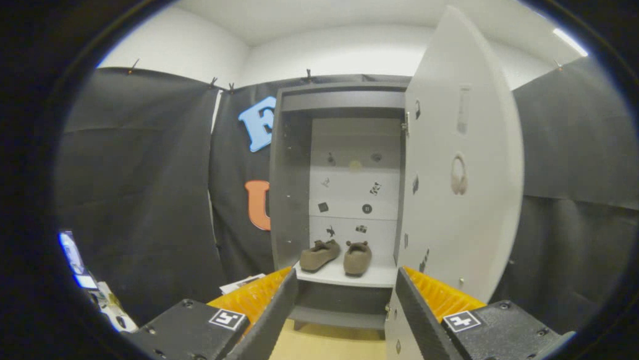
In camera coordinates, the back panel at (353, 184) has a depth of 768 mm.
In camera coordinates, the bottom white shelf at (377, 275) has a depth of 545 mm.
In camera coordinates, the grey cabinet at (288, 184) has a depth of 620 mm.
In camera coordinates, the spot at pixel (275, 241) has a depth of 527 mm.
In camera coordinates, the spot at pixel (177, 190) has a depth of 892 mm.
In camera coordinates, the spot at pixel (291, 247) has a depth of 617 mm.
